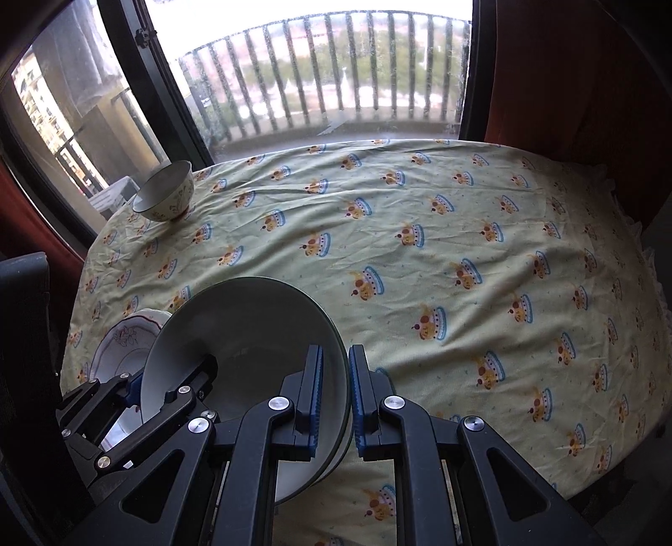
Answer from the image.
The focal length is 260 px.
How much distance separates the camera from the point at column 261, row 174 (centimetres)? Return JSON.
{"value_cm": 41.1}
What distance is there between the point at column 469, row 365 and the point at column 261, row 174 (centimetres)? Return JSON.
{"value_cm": 42.4}
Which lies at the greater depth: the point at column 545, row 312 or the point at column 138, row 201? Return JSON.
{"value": "point at column 138, row 201"}
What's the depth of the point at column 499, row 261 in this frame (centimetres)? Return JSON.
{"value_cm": 27.5}
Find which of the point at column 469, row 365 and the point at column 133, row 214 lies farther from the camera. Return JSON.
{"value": "point at column 133, row 214"}
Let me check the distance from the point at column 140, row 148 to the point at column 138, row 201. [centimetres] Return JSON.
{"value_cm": 241.2}
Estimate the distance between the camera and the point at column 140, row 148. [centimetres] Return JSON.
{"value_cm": 173.4}
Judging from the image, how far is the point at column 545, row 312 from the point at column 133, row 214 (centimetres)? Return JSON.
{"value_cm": 76.0}
